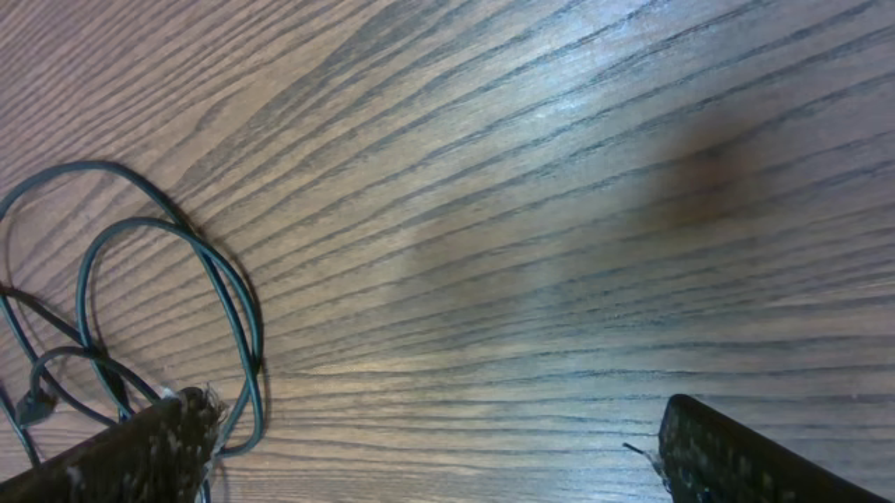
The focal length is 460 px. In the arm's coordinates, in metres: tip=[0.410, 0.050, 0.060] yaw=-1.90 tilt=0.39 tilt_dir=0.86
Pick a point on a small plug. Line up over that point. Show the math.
Small plug: at (35, 405)
Going straight down, the gripper lands at: (515, 298)
Gap right in the image ≈ -0.322 m
Gap up in the image ≈ -0.128 m
Image right, in the arm's axes = (cos(yaw), sin(yaw)) = (cos(-1.90), sin(-1.90)) = (-0.323, -0.946)
Image up, in the arm's axes = (-sin(yaw), cos(yaw)) = (0.946, -0.323)
Move = gap right × image right + gap up × image up = -0.322 × (-0.323, -0.946) + (-0.128) × (0.946, -0.323) = (-0.017, 0.346) m
New position = tip + move = (0.410, 0.050) + (-0.017, 0.346) = (0.393, 0.396) m
Distance to move = √((-0.017)² + 0.346²) = 0.346 m
Lined up to begin with (within 0.02 m)? 0.346 ≥ 0.02, so no
